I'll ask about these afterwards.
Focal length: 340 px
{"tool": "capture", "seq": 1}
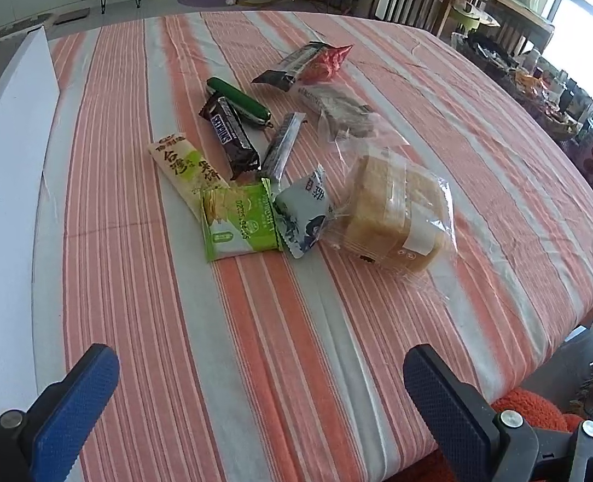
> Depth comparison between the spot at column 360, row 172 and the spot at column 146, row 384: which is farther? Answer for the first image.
spot at column 360, row 172
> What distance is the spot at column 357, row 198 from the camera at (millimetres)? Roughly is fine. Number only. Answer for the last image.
222
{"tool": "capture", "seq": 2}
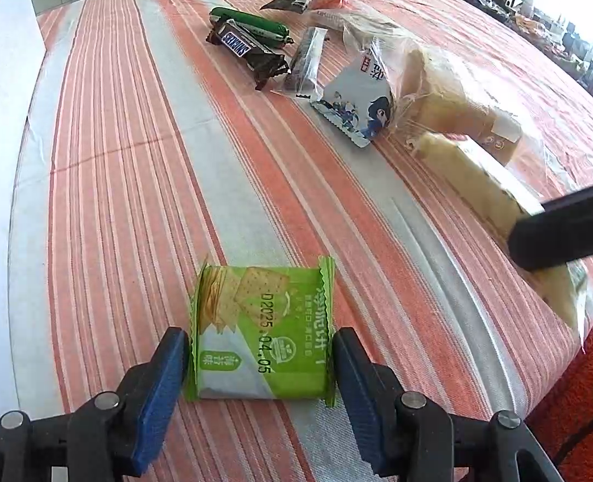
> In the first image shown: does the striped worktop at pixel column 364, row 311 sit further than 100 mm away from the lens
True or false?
true
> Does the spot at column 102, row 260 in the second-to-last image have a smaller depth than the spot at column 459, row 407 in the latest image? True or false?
false
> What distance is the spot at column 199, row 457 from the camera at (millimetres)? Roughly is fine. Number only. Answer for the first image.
155
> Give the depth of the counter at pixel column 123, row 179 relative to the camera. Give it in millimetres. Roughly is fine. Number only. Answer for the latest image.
161
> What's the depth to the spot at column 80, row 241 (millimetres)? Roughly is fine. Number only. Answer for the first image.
215
